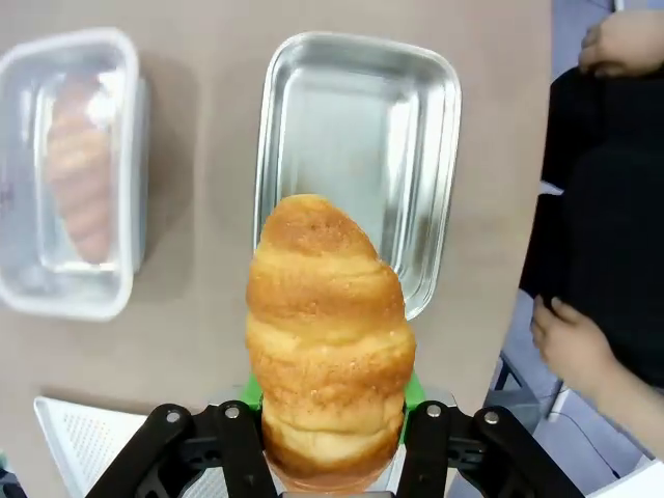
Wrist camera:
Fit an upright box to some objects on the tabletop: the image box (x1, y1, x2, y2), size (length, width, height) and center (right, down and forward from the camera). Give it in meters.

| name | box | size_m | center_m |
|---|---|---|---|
| silver metal tray | [253, 33, 461, 320] | [0.178, 0.128, 0.054] | [0.015, -0.054, 0.259] |

